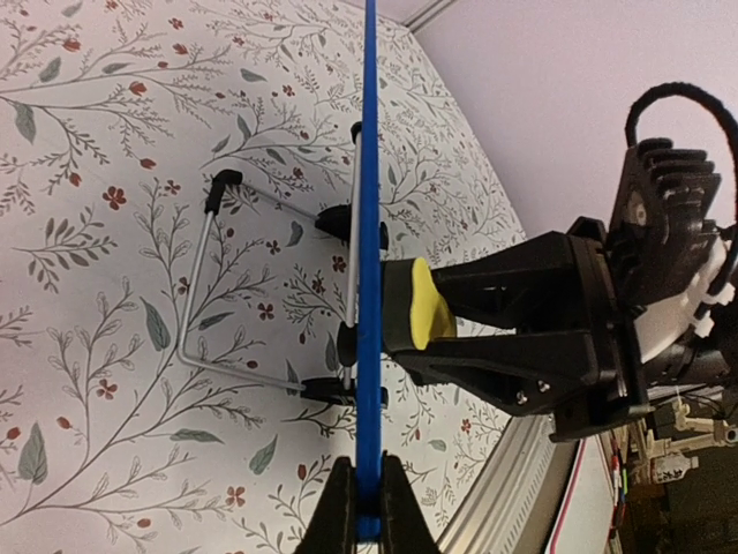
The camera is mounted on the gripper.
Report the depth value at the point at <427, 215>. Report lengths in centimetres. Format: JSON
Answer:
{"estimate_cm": 49.6}
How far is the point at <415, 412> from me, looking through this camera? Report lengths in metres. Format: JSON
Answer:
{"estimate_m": 0.353}
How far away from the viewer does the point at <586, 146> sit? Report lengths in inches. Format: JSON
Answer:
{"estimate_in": 26.8}
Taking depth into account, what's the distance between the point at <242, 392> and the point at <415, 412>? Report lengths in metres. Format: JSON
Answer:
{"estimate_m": 0.176}
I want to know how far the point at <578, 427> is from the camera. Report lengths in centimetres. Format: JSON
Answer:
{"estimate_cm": 14.6}
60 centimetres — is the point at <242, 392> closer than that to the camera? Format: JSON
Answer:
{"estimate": true}
